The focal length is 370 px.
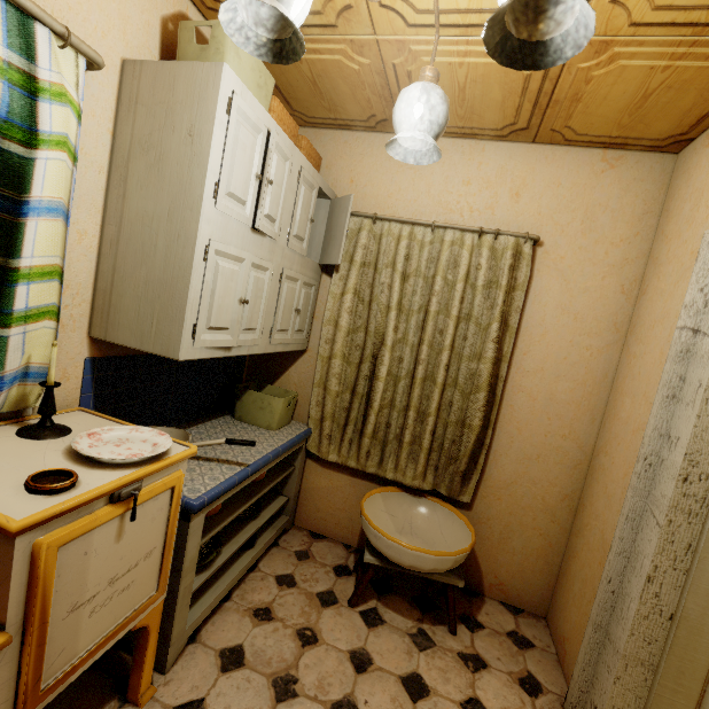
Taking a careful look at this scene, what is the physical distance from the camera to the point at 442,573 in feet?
6.82

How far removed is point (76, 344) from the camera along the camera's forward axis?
5.02ft

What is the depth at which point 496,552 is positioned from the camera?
245 cm

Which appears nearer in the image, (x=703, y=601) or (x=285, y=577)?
(x=703, y=601)

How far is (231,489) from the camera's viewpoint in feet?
5.56

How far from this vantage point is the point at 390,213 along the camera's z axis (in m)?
2.53

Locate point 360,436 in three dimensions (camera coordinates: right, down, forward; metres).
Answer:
(0.04, 0.56, 2.52)

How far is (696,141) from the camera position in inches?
75.4

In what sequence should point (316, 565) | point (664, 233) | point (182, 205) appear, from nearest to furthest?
1. point (182, 205)
2. point (664, 233)
3. point (316, 565)

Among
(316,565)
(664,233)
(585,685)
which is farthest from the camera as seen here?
(316,565)

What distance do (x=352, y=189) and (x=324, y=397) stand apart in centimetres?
148

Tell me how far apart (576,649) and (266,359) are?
2.54 metres

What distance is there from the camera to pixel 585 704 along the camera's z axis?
5.61 feet

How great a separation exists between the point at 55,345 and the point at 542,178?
2630mm

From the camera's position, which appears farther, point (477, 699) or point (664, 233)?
point (664, 233)

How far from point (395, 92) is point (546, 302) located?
1.52 meters

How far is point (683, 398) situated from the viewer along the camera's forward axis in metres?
1.53

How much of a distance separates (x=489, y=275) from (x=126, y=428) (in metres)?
2.05

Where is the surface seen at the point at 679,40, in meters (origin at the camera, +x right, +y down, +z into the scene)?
(1.23, -1.19, 1.40)

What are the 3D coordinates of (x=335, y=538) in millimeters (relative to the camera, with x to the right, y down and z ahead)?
(-145, 1382, 2751)

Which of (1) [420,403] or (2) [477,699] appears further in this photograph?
(1) [420,403]

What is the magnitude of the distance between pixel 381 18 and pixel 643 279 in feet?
6.38

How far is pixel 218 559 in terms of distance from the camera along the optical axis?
1.92m
